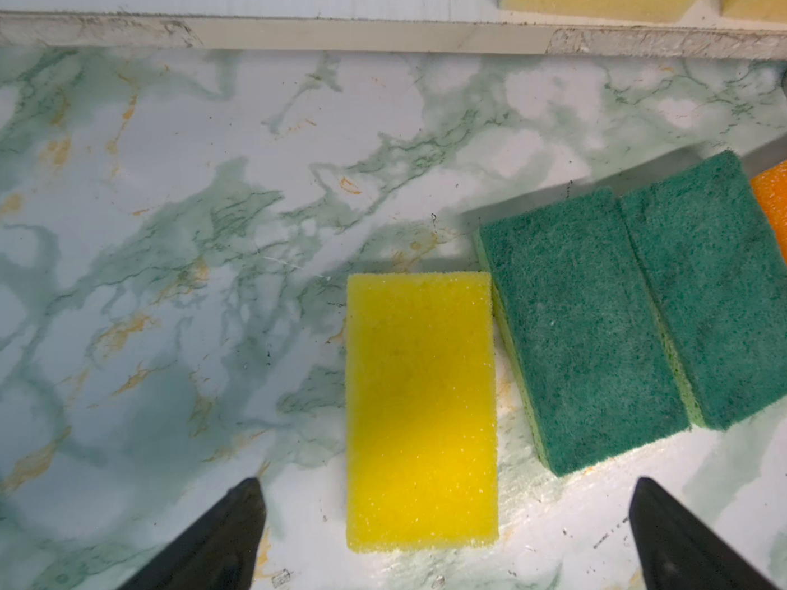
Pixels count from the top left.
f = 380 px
<question>Reading the scene right to left like a line of text, which comes first, the green sponge near (x=748, y=353) or the yellow sponge near (x=419, y=318)?</question>
<answer>The green sponge</answer>
<question>If a caption for this image read 'the green sponge near (x=748, y=353) is on the right, the yellow sponge near (x=419, y=318) is on the left', would the caption contain an error?</question>
<answer>No</answer>
